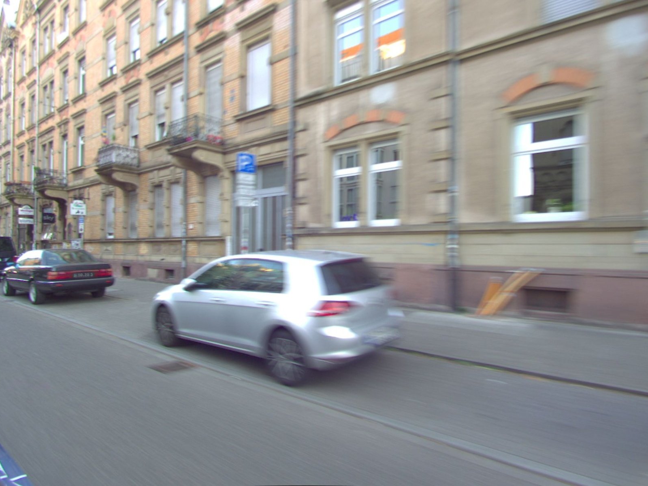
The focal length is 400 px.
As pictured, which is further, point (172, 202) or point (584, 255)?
point (172, 202)

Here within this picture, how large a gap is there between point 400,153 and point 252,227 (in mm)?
5278

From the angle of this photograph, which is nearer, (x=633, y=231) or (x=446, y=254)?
(x=633, y=231)

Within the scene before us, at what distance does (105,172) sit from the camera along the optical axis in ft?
52.0

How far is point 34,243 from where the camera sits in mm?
24087

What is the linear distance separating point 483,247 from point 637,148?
274 cm

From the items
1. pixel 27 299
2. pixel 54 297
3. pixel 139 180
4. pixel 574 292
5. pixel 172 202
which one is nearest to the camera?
pixel 574 292

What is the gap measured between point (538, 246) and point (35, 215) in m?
27.5

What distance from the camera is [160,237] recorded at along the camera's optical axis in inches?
616

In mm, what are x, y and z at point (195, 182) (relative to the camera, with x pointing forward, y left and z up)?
(13862, 4481, 2069)

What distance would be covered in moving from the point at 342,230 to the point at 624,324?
5.51 meters

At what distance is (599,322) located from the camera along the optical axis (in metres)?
6.73

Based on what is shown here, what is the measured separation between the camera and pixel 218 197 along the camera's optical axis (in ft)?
42.3

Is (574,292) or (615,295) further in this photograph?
(574,292)

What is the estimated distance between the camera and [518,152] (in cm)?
775

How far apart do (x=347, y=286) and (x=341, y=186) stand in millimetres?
6185

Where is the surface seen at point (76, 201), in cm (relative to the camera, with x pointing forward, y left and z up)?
(2047, 1287, 213)

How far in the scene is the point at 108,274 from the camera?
424 inches

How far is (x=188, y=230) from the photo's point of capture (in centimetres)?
1409

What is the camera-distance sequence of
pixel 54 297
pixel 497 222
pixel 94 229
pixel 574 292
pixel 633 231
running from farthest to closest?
1. pixel 94 229
2. pixel 54 297
3. pixel 497 222
4. pixel 574 292
5. pixel 633 231

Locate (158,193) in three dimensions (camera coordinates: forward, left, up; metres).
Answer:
(15.72, 6.56, 1.91)

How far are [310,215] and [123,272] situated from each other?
10.7 metres

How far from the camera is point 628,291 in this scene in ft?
21.3
